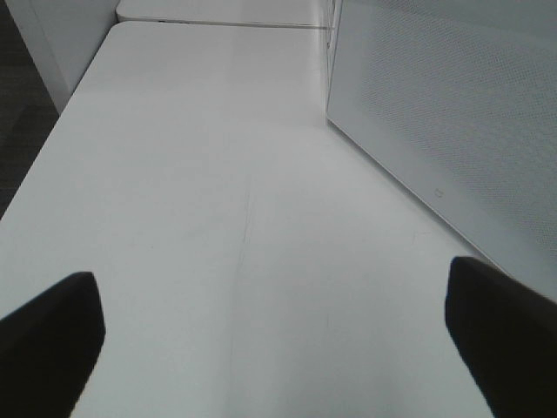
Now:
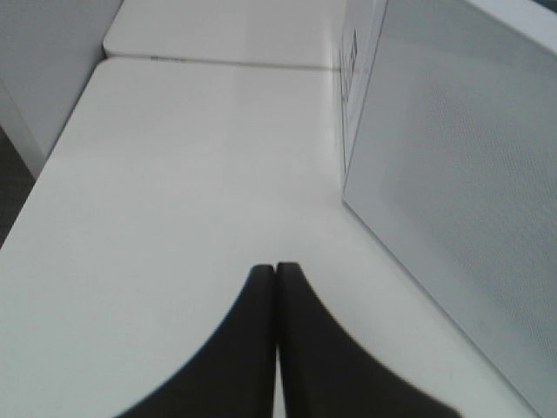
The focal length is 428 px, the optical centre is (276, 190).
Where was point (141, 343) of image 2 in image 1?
[159, 220]
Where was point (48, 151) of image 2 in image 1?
[72, 90]
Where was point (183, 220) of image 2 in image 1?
[191, 138]
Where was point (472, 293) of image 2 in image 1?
[427, 165]
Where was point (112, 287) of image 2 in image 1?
[133, 184]
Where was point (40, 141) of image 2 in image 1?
[66, 78]
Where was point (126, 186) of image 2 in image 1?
[141, 115]
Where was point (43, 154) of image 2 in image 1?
[68, 91]
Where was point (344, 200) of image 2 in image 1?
[327, 119]
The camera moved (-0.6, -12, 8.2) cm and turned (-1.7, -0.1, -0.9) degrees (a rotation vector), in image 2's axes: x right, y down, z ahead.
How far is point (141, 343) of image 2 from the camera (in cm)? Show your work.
In image 1: (159, 220)
Lens distortion: small
Without the rotation = (159, 220) rotated by (1.7, 0.1, 0.9) degrees = (160, 205)
Disparity in y = 205 - 343 = -138 px
Pixels from centre = 205 - 190 = 15 px
Depth = (focal length * move down - pixels from centre * move ahead) / disparity = (428 * (-12) - 15 * 8.2) / (-138) = (-5136 - 123) / (-138) = -5259 / (-138) = 38.1 cm
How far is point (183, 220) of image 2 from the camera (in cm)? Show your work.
In image 1: (191, 138)
Lens distortion: small
Without the rotation = (191, 138) rotated by (1.7, 0.1, 0.9) degrees = (192, 124)
Disparity in y = 124 - 220 = -96 px
Pixels from centre = 124 - 190 = -66 px
Depth = (focal length * move down - pixels from centre * move ahead) / disparity = (428 * (-12) - (-66) * 8.2) / (-96) = (-5136 - (-541.2)) / (-96) = -4594.8 / (-96) = 47.9 cm
